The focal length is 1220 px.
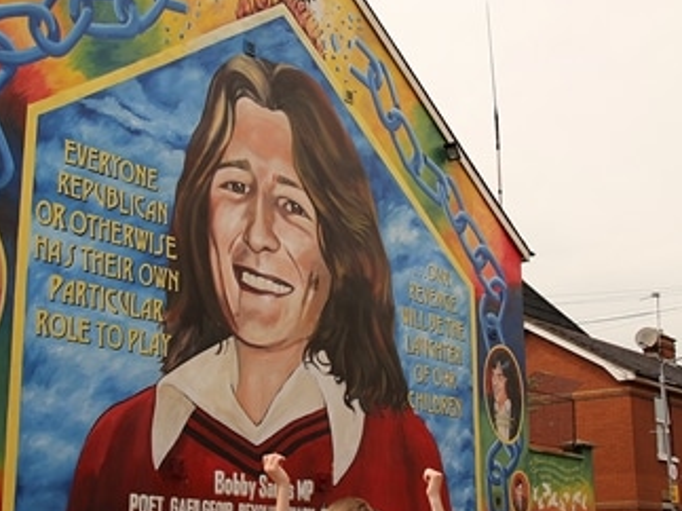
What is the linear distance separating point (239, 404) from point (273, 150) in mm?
3621

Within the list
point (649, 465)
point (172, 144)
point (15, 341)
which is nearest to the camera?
point (15, 341)

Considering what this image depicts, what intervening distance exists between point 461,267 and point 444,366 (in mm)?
1846

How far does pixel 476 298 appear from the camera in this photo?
67.3ft

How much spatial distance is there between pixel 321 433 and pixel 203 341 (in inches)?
98.9

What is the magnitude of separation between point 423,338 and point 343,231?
2.41 m

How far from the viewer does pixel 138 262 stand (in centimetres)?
1436

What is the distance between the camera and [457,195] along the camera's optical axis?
67.8 ft

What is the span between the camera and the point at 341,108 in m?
18.5

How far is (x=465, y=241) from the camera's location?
20.6 meters

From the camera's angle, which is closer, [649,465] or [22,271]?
[22,271]

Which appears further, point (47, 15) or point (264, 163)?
point (264, 163)

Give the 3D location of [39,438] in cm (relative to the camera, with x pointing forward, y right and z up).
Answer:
(1283, -320, -193)

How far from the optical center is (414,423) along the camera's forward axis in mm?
18367

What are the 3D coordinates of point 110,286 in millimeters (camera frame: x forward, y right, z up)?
(13995, -2652, -353)

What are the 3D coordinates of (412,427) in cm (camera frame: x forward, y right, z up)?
(1830, 107, -257)

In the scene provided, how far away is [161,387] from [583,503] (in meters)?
13.7

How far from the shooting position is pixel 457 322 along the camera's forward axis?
65.2 ft

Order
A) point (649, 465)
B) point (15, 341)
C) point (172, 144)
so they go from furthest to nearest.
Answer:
point (649, 465), point (172, 144), point (15, 341)

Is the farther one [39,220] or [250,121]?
[250,121]

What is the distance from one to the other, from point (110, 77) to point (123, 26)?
0.76 metres

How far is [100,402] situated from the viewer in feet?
44.4

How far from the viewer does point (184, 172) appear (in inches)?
601
